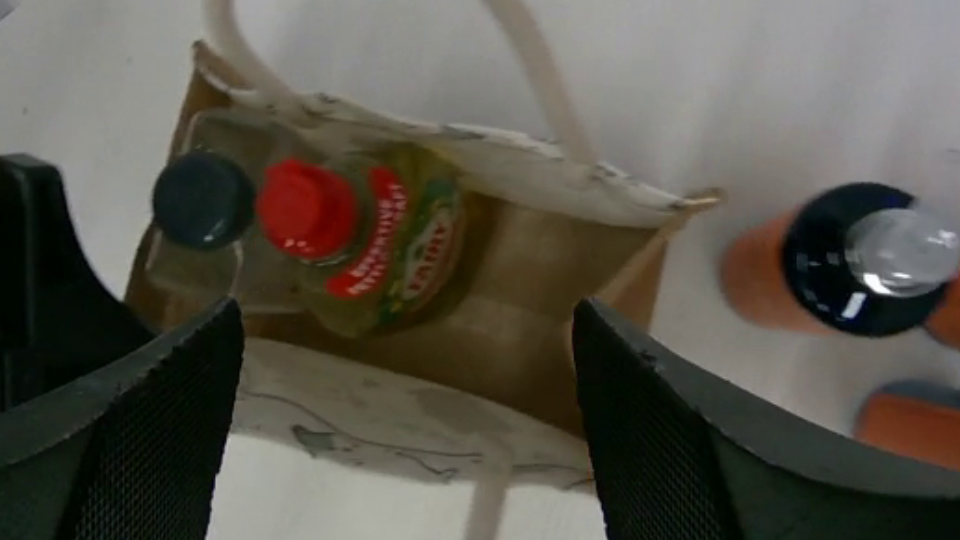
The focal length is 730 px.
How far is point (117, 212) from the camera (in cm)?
46.6
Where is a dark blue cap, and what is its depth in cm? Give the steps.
Location: (203, 195)
Edge pixels: (192, 248), (215, 156)
Apparent size = √((215 − 192)² + (248 − 156)²) = 95 px
Actual size ≈ 3.3 cm
Depth = focal length × actual size / apparent size = 730 × 3.3 / 95 = 25.4 cm
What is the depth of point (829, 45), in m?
0.39
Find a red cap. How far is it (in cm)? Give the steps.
Location: (305, 203)
Edge pixels: (258, 195), (355, 227)
Apparent size = √((355 − 258)² + (227 − 195)²) = 102 px
Actual size ≈ 3.4 cm
Depth = focal length × actual size / apparent size = 730 × 3.4 / 102 = 24.3 cm
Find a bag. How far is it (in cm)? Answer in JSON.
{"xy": [467, 394], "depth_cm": 37.7}
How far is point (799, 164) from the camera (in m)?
0.39
